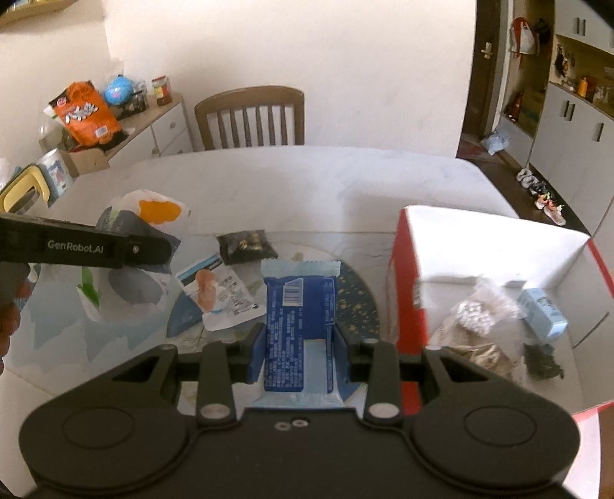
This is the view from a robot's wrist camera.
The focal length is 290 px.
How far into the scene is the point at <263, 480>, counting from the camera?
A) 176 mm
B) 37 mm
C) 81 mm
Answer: B
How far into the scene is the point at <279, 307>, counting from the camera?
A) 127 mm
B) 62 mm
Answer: A
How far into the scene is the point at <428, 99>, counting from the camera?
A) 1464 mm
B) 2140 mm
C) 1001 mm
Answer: C
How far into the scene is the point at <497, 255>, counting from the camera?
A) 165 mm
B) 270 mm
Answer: B
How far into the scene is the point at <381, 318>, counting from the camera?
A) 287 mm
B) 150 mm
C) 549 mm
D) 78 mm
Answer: A
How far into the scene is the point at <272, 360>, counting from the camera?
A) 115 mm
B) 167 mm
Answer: A
